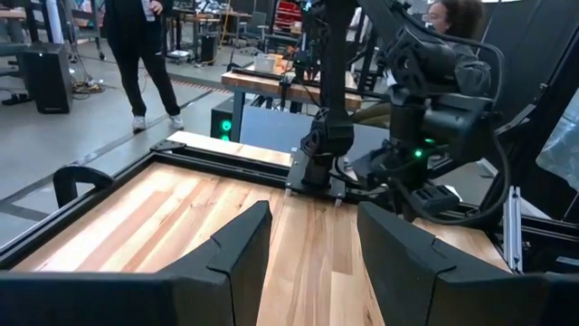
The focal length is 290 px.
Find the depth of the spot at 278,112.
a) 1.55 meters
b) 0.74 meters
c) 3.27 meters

a

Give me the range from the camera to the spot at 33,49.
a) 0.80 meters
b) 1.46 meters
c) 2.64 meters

c

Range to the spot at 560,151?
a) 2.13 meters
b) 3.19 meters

a

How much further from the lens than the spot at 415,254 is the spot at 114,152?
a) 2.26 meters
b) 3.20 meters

a

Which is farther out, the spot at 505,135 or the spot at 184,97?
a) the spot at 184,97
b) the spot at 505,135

a

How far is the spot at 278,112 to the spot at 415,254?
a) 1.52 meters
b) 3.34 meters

a

